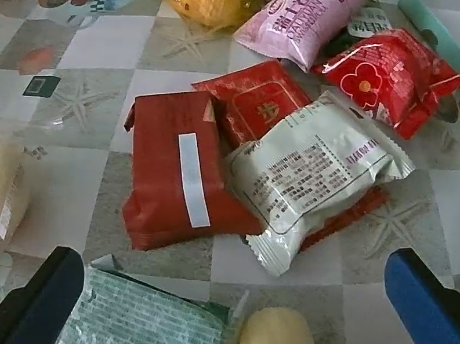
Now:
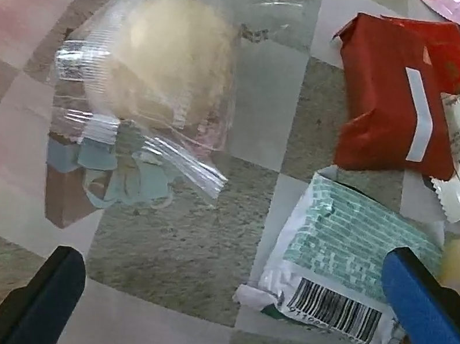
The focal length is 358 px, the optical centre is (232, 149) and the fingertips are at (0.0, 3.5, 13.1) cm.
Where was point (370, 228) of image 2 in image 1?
[131, 309]
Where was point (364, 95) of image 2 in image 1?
[133, 178]
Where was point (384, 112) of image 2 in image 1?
[143, 190]
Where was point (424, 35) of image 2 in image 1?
[231, 87]
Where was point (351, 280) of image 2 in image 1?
out of view
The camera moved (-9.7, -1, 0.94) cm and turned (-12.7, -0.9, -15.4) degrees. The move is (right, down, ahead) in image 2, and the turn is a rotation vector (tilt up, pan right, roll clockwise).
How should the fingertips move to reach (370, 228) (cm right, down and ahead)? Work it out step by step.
Match in image 1: (131, 309)
Lens distortion: too large to triangulate
Depth by eye ~ 11.9 cm
Right of the camera ~ 4.9 cm
Down from the camera ~ 2.8 cm
Offset = (right, down, depth) - fingertips = (4.9, 2.8, 11.9) - (0.0, 3.5, 13.1) = (4.9, -0.7, -1.2) cm
Between the fingers? maybe
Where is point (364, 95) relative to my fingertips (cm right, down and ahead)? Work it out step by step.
Match in image 1: (133, 178)
Lens distortion: small
Corrected for the turn = (133, 178) rotated by (12.7, 0.9, 15.4) degrees = (144, 72)
Shift in x = 144 - 364 = -220 px
Pixels from centre = 144 - 232 = -88 px
Depth = (focal length * move right - pixels from centre * move ahead) / shift = (358 * (-9.7) - (-88) * 0.94) / (-220) = (-3472.6 - (-82.72)) / (-220) = -3389.88 / (-220) = 15.4 cm
Right of the camera ~ 6.0 cm
Down from the camera ~ -2.5 cm
Offset = (right, down, depth) - fingertips = (6.0, -2.5, 15.4) - (0.0, 3.5, 13.1) = (6.0, -6.0, 2.3) cm
Between the fingers? no
